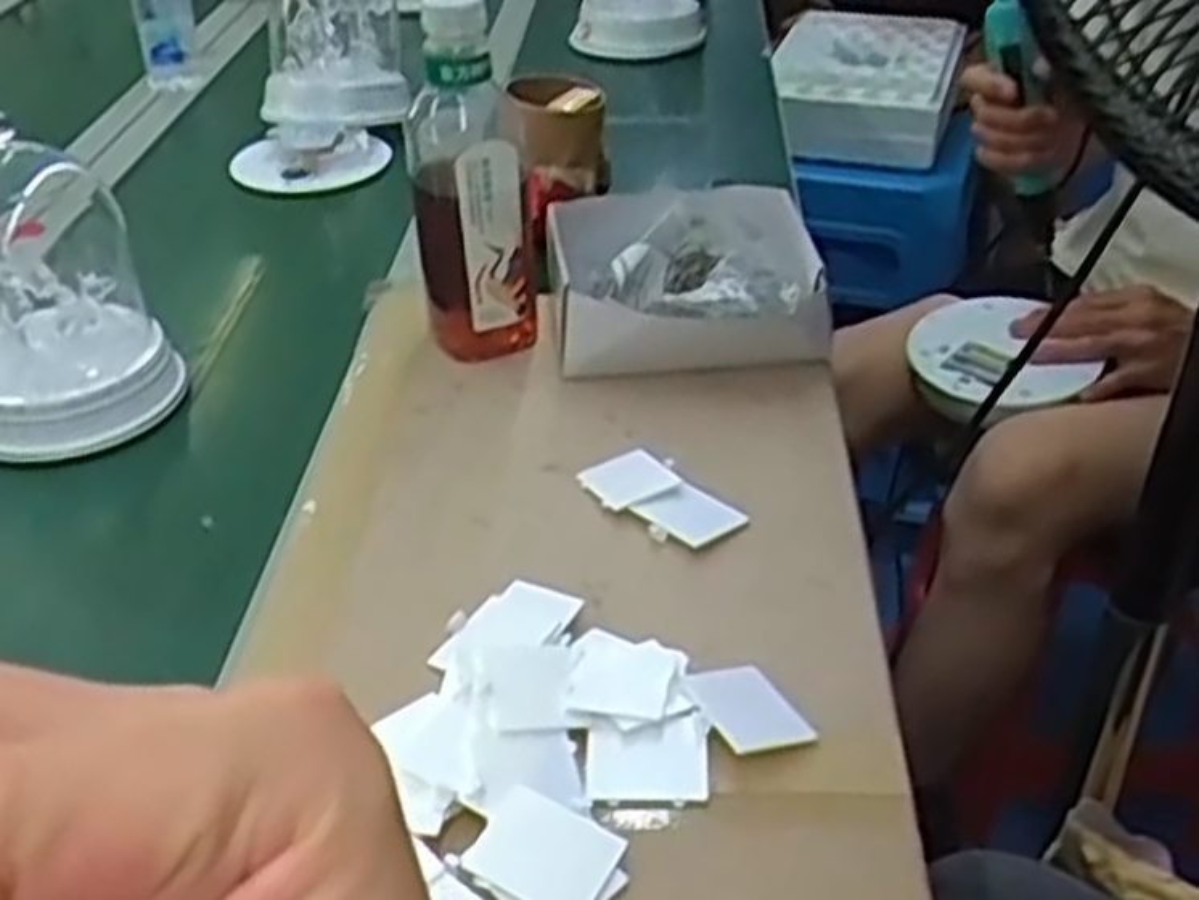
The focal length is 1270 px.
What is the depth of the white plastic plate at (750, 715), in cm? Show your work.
Edge pixels: (683, 677), (817, 738)
Physical size ≈ 6.9 cm
Apparent size = sqrt((817 - 683)^2 + (738 - 677)^2) = 147 px
Distance from the camera = focal length * physical size / apparent size = 1270 * 6.9 / 147 = 59.6 cm
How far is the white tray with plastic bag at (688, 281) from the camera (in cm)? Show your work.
Edge pixels: (554, 283), (827, 283)
Physical size ≈ 19.6 cm
Apparent size = 827 - 554 = 273 px
Distance from the camera = focal length * physical size / apparent size = 1270 * 19.6 / 273 = 91.2 cm
